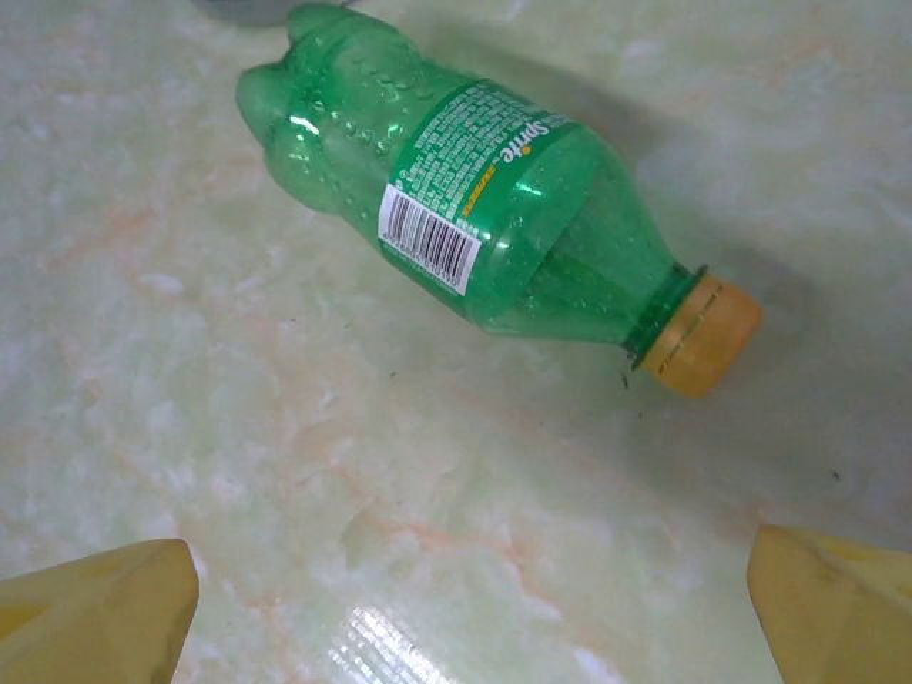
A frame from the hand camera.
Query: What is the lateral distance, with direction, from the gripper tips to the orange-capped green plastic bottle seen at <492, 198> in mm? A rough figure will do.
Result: 6 to the right
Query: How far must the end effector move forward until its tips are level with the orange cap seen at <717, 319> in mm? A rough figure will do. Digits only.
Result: 50
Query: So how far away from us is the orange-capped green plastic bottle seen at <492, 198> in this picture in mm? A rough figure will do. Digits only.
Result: 131
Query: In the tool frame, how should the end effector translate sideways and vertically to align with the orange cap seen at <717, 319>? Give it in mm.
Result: 58 to the right and 23 up
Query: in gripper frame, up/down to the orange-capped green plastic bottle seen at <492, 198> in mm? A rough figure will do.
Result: 48 up
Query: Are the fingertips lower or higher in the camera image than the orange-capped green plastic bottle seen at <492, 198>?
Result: lower
